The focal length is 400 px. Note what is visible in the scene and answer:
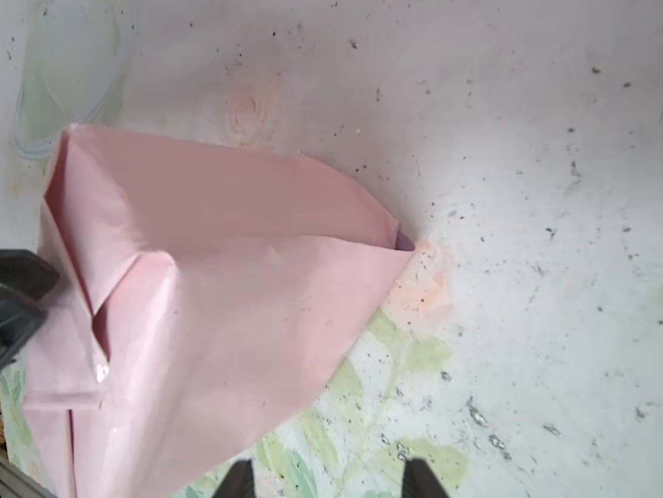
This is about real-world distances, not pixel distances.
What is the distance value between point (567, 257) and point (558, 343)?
0.036 meters

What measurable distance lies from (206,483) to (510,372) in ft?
0.876

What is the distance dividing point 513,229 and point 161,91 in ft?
0.897

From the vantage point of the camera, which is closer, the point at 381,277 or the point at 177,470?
the point at 177,470

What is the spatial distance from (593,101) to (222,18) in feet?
0.743

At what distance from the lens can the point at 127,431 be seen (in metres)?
0.134

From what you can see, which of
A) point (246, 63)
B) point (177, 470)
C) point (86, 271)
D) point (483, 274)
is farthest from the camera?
point (246, 63)

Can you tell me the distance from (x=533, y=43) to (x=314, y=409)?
22.2cm

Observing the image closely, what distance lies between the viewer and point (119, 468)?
0.460 ft

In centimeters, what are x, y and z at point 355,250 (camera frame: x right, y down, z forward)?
(1.0, 0.1, 17.7)

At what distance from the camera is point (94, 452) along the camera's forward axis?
0.465ft

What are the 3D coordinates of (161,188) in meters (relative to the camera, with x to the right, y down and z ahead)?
(-0.058, -0.019, 0.136)

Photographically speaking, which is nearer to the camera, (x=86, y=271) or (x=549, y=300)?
(x=86, y=271)

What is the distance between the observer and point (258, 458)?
0.295 meters

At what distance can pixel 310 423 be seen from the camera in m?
0.265

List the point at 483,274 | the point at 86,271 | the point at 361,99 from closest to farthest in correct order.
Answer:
the point at 86,271 → the point at 483,274 → the point at 361,99

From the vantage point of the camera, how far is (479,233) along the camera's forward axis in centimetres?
19.5

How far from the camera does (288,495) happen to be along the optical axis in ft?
0.929

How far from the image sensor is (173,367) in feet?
0.428

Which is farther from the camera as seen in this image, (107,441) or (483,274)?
(483,274)

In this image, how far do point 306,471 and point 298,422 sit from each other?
32 millimetres

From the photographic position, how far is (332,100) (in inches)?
9.11

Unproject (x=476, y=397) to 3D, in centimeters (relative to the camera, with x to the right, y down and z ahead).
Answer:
(7.3, 7.0, 20.3)
